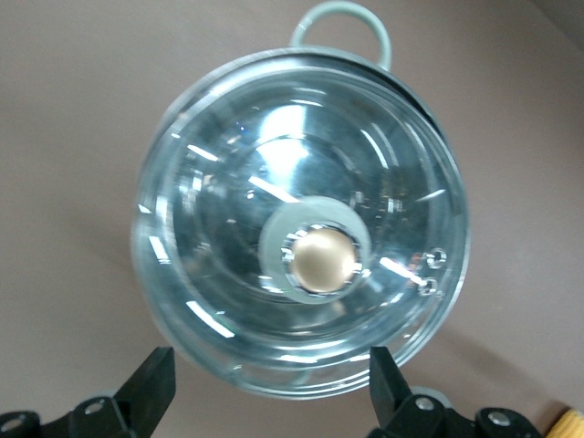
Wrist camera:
Say the depth of the knob at <320, 258>. Report lengths in millimetres. A rough figure will do. Say it as you would aloud.
=> one hundred ninety millimetres
From where this photo was taken, how far away is point <246, 406> in millimetres? A rough figure will do. Say it as you would aloud.
=> four hundred forty-three millimetres
the depth at point <179, 416> in millimetres? A rough figure will do. Say it as you would aloud.
=> four hundred thirty-six millimetres
Which of point <534, 156> or point <299, 224> is the shorter distance from the camera?
=> point <299, 224>
Is point <491, 30> nearer than 300 millimetres to the camera or not?
=> nope
